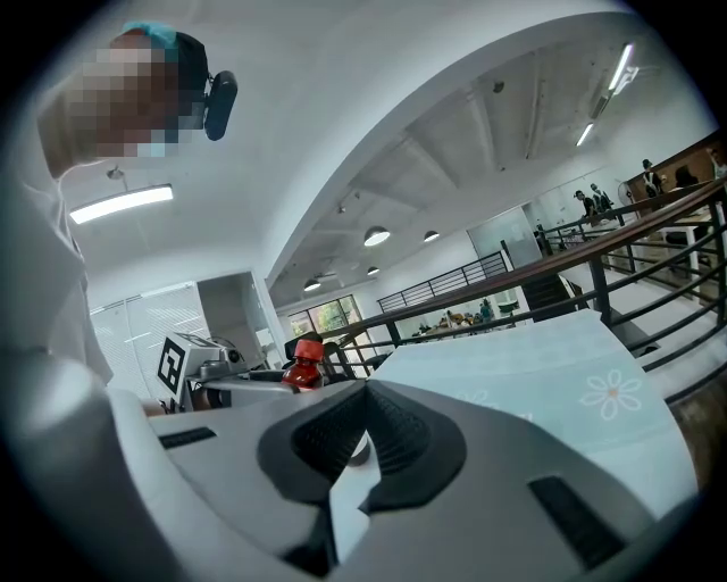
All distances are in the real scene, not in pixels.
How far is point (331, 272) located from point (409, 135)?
15.526ft

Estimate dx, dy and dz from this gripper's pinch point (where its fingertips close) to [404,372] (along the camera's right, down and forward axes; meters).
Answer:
(0.192, 0.325, 0.656)

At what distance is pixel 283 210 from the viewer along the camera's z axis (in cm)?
194.9

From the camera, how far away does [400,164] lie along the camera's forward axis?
11.025 ft

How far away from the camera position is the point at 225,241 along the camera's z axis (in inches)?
92.90

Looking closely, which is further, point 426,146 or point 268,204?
point 426,146

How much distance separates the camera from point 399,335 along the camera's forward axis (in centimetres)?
130.3

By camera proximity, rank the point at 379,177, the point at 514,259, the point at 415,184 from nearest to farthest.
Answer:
the point at 379,177
the point at 415,184
the point at 514,259

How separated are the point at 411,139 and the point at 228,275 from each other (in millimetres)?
4196

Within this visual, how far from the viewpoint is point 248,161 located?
1.88 m

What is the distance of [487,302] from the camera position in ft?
17.90

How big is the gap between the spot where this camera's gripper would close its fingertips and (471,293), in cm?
94.0

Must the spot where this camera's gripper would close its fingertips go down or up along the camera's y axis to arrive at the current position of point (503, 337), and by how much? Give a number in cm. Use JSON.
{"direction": "down", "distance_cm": 14.2}

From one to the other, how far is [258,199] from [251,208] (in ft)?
1.06

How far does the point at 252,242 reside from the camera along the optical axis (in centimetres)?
267.4

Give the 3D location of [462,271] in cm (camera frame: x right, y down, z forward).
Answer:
(364.5, -82.2, 593.1)

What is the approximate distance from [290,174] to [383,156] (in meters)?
2.26

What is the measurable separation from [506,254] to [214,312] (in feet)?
27.89

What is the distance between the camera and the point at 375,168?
10.709 feet

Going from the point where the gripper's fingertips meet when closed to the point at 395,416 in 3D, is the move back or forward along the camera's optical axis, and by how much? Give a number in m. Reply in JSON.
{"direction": "back", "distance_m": 0.029}

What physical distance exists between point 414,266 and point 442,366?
6.82 meters

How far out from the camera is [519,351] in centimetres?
48.0

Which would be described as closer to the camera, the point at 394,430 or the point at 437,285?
the point at 394,430

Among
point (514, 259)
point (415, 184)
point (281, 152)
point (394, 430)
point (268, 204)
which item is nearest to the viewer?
point (394, 430)

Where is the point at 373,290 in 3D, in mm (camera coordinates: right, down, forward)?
(338, -117, 8090)

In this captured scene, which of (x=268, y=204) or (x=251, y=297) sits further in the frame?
(x=251, y=297)

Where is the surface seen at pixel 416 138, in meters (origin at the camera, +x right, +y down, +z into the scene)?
(1.008, -3.108, 2.675)
